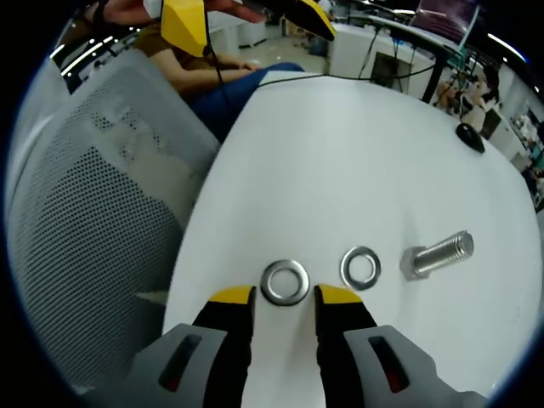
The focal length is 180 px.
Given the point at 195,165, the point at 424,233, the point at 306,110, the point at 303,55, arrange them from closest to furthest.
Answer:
the point at 424,233 < the point at 195,165 < the point at 306,110 < the point at 303,55

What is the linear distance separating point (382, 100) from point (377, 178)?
0.662ft

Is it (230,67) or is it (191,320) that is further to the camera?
(230,67)

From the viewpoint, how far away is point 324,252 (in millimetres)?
136

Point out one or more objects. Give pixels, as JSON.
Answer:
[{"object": "large bolt", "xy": [438, 254]}, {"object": "mesh chair", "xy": [102, 195]}]

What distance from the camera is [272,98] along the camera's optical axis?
0.805 ft

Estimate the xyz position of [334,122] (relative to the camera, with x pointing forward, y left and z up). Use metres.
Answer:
(0.208, -0.073, 0.111)

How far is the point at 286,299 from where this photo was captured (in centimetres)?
12.0

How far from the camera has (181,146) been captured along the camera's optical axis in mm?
172

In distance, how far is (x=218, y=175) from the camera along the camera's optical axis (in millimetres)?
178

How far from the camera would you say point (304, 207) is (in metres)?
0.155

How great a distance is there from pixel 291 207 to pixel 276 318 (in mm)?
92

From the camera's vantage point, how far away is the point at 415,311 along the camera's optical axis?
0.336ft

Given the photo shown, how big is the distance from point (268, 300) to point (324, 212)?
0.086m

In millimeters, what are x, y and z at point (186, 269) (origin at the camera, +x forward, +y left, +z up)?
(135, 79, -52)

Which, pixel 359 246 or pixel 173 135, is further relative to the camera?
pixel 173 135

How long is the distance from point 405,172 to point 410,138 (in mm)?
82

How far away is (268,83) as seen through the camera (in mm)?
267
